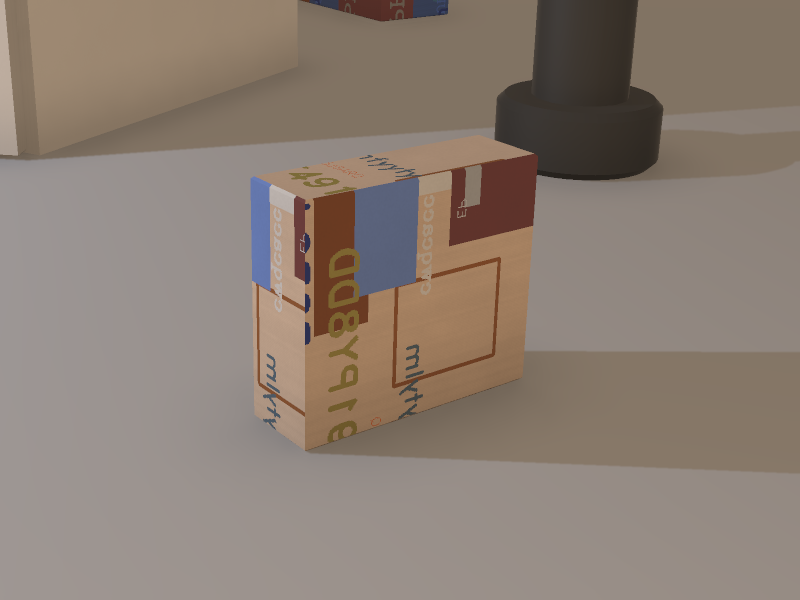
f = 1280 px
Q: In this picture, how far from the camera is the box at pixel 388,284?
A: 0.384 meters
Q: What distance is the spot at pixel 760,581 from the camera at?
A: 0.330 meters
Q: Measure how far the box at pixel 388,284 and the spot at pixel 117,75 are from each other.
A: 0.385 meters
Q: depth of the spot at pixel 117,75
A: 0.715 meters
Q: How far off is the spot at pixel 271,584 from the spot at pixel 391,174?
A: 0.127 meters
Q: Which is farther out, the spot at pixel 271,584 or the spot at pixel 391,174?
A: the spot at pixel 391,174
